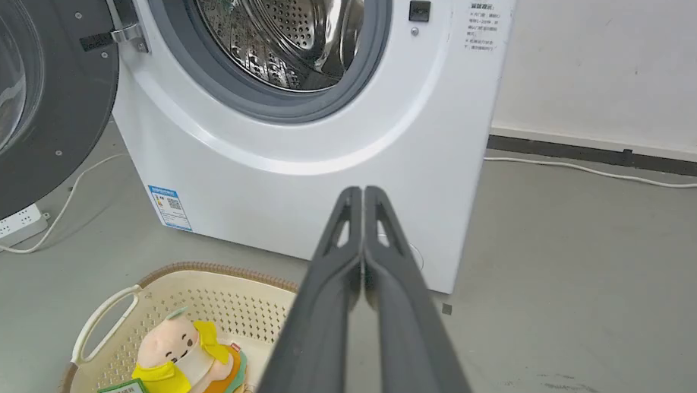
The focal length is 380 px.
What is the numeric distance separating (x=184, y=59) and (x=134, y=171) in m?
0.612

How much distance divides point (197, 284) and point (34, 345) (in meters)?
0.336

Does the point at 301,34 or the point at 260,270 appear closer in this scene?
the point at 260,270

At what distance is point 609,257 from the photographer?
733 mm

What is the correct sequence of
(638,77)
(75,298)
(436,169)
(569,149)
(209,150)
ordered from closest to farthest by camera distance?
(436,169) < (209,150) < (75,298) < (638,77) < (569,149)

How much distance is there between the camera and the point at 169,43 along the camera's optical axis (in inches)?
20.72

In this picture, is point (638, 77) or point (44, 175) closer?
point (44, 175)

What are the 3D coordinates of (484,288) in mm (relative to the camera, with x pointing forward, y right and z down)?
(693, 250, 168)

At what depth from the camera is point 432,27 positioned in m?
0.400

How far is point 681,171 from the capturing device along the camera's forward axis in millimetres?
898

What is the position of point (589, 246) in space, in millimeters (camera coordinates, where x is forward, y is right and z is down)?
(757, 494, 102)

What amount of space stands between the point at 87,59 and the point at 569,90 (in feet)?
3.182

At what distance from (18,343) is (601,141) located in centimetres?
130.9

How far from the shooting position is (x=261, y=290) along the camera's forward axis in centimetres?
55.0

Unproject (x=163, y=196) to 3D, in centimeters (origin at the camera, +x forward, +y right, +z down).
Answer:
(72.7, -36.0, -0.1)

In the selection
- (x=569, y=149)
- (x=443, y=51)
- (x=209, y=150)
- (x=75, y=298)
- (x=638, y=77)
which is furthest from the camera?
(x=569, y=149)

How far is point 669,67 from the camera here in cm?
77.6

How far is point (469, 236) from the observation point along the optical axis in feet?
2.601

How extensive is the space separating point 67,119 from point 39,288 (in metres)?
0.423

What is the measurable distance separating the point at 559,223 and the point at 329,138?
0.579m

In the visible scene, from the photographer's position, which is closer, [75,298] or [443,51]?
[443,51]

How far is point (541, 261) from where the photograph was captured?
735 mm

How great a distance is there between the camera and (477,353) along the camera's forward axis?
603 millimetres
